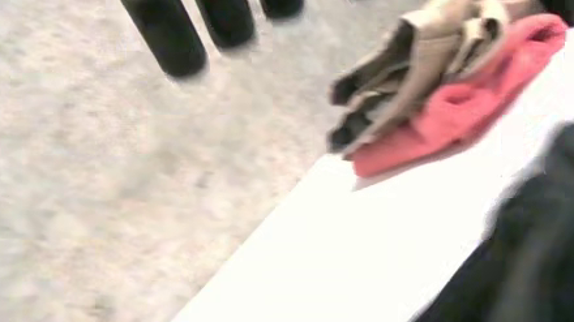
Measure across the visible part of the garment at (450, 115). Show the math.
Physical span: about 25.6 cm
Opposite edges: (379, 174), (563, 23)
Span in pixels = sqrt((563 - 379)^2 + (174 - 23)^2) = 238 px
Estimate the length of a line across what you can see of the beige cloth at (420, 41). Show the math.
Physical span: about 7.4 cm
Opposite edges: (401, 17), (451, 79)
Span in pixels = sqrt((451 - 401)^2 + (79 - 17)^2) = 80 px
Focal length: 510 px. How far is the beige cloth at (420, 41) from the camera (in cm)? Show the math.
Distance from the camera = focal length * physical span / span in pixels = 510 * 7.4 / 80 = 47.2 cm
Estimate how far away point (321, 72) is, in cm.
94.3
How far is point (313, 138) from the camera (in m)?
0.882
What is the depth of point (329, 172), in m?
0.755
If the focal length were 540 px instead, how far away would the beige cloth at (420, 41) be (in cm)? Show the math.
Distance from the camera = focal length * physical span / span in pixels = 540 * 7.4 / 80 = 50.0 cm
